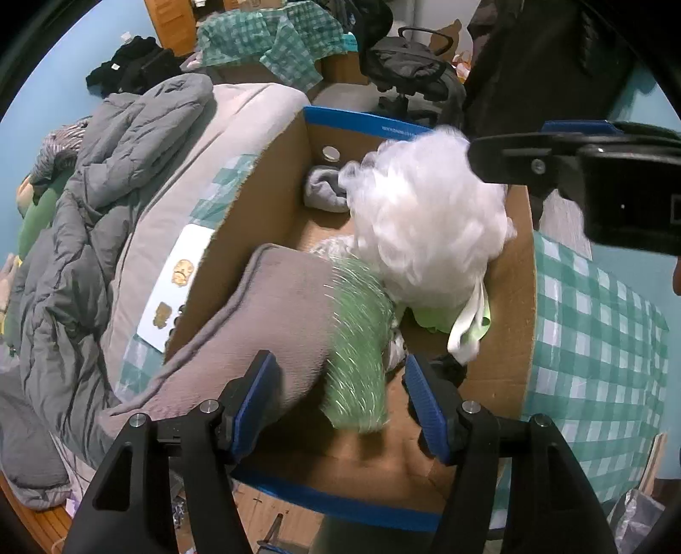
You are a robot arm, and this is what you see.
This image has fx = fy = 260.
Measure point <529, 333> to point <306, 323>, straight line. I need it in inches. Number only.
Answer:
5.9
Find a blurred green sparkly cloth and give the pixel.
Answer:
<358, 341>
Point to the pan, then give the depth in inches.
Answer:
Not in frame
